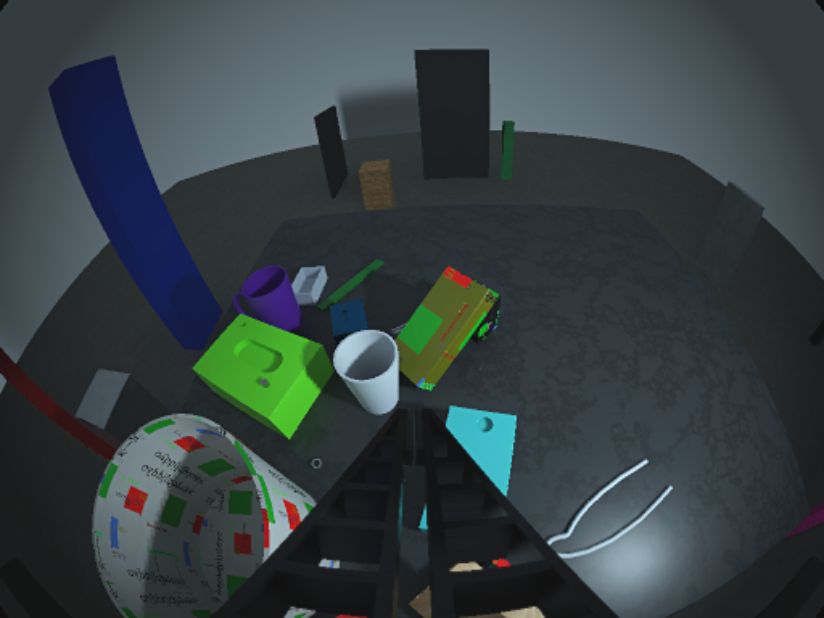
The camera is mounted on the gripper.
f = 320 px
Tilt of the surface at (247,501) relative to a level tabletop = 0 deg
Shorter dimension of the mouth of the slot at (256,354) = 3.9 cm
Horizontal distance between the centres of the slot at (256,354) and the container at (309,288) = 20.9 cm
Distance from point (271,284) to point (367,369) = 25.7 cm
